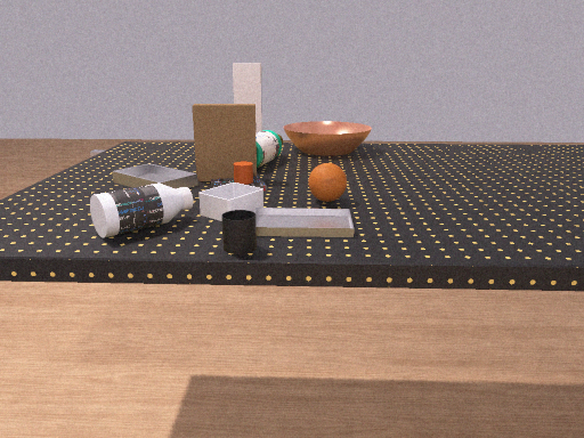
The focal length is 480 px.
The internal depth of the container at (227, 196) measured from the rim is 3.0 centimetres.
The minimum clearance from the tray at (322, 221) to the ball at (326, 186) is 4.8 centimetres.
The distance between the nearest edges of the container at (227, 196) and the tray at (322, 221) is 0.5 centimetres.
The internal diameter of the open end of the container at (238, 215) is 3.6 centimetres.
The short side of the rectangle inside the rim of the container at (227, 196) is 5.6 centimetres.
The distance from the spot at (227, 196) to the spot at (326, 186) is 14.3 centimetres.
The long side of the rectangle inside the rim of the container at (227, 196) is 6.6 centimetres.
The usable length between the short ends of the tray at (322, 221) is 12.2 centimetres.
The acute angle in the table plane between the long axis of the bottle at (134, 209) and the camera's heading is 49°.
